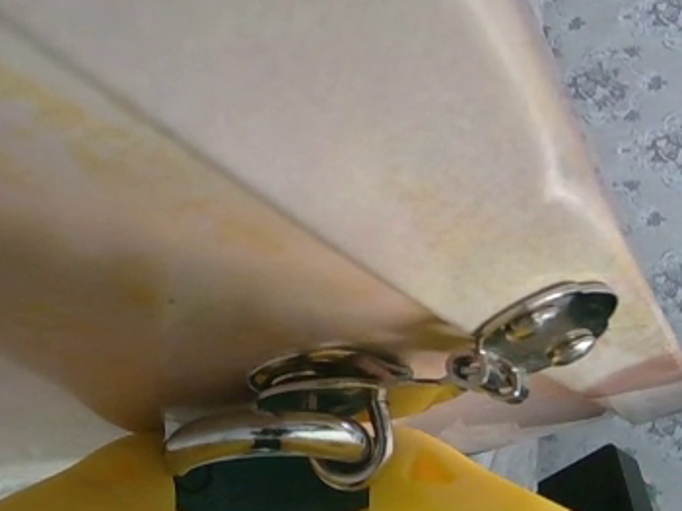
<question>How far does the spot at column 414, row 80 lie from the point of view of this shot, in m?</question>
<answer>0.050 m</answer>
<question>dist the spot at column 414, row 80 to the spot at column 477, row 282, in m?</question>
<answer>0.026 m</answer>
<question>Farther one, the spot at column 405, row 68 or the spot at column 552, row 34?</question>
<answer>the spot at column 552, row 34</answer>
<question>Let me know the depth of the spot at column 220, row 335. Measure in m.</question>
<answer>0.075 m</answer>
